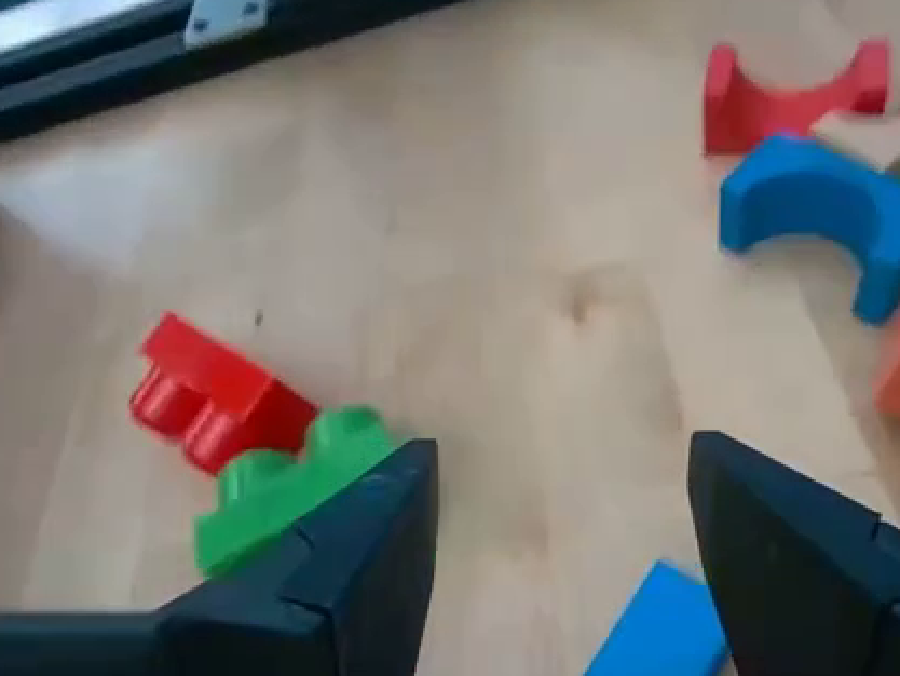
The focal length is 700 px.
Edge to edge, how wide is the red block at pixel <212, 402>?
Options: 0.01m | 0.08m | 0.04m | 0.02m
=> 0.04m
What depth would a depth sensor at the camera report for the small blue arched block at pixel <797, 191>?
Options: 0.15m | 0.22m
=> 0.22m
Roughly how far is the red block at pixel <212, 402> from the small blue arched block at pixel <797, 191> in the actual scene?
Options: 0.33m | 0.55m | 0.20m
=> 0.20m
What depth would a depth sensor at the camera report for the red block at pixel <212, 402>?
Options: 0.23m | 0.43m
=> 0.23m
